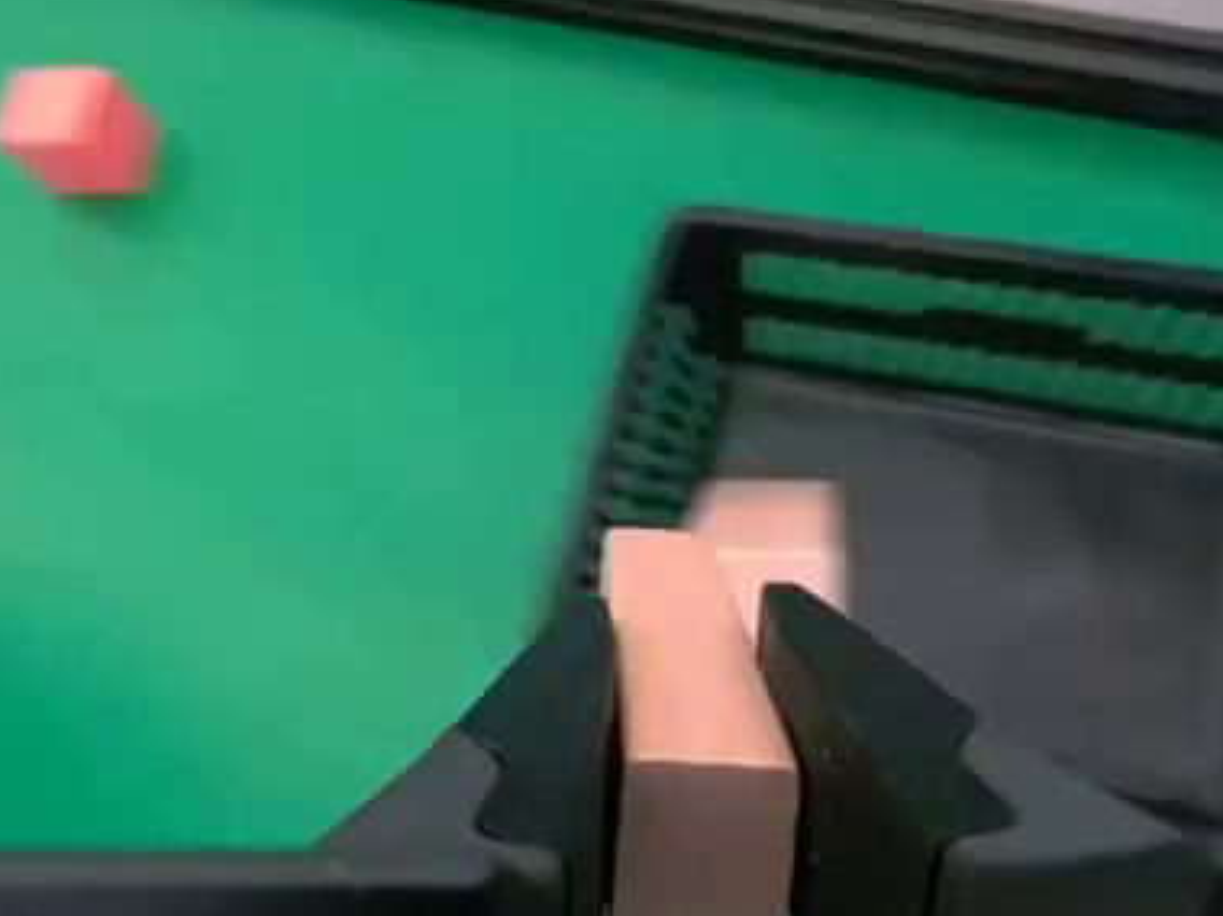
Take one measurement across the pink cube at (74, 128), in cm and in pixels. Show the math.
True span ≈ 4.0 cm
Endpoints: (74, 69), (74, 195)
Span in pixels = 195 - 69 = 126 px
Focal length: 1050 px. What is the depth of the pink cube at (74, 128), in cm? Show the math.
Depth = focal length * true span / span in pixels = 1050 * 4.0 / 126 = 33.3 cm
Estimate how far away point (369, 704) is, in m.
0.265
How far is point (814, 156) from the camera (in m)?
0.293
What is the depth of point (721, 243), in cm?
23.1
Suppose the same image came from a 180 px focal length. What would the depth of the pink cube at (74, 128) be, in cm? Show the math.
Depth = focal length * true span / span in pixels = 180 * 4.0 / 126 = 5.7 cm
